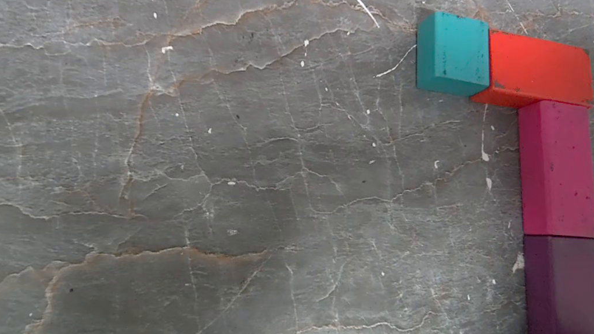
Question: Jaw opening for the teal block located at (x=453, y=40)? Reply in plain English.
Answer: It measures about 3.3 centimetres.

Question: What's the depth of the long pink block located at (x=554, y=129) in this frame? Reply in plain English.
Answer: Its depth is about 18.7 centimetres.

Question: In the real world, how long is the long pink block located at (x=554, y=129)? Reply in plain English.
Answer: 6.0 centimetres end to end.

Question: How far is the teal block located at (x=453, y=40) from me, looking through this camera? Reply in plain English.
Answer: Somewhere near 18.0 centimetres.

